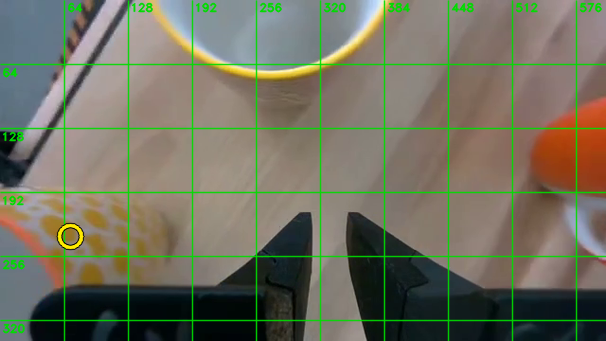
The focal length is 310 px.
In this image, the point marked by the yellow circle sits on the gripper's left.
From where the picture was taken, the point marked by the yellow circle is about 0.106 meters away.
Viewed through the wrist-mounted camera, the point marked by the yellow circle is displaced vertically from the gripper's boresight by 0.002 meters down.
